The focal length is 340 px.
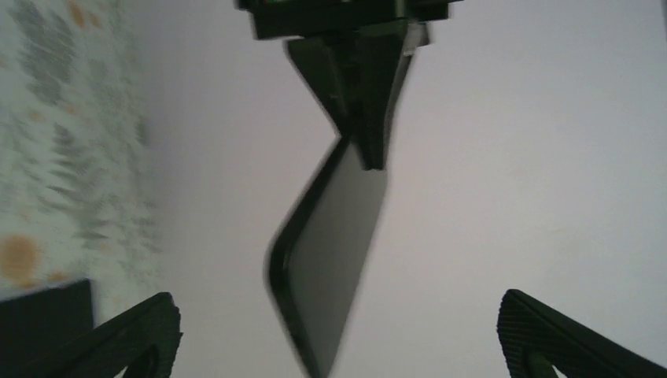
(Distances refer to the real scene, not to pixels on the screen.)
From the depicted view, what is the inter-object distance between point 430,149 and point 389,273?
0.23 metres

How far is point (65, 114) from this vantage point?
413 millimetres

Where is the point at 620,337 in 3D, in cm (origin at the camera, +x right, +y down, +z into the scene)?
(50.0, 25.4, 58.5)

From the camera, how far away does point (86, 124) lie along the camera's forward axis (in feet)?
1.47

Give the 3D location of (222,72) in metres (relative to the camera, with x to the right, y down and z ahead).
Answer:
(-0.201, -0.213, 0.599)

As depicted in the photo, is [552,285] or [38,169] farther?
[552,285]

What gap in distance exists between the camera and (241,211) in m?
0.59

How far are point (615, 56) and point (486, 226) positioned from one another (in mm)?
378

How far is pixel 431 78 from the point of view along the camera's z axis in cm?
59.3

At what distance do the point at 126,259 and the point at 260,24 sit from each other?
474 millimetres

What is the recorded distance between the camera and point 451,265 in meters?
0.59

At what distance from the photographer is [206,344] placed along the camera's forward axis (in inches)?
23.06

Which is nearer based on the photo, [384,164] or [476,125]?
[384,164]

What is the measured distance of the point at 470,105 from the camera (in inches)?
23.28

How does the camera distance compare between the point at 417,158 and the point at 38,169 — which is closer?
the point at 38,169

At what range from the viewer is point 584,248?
0.59 metres

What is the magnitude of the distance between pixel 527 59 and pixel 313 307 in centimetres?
65.1

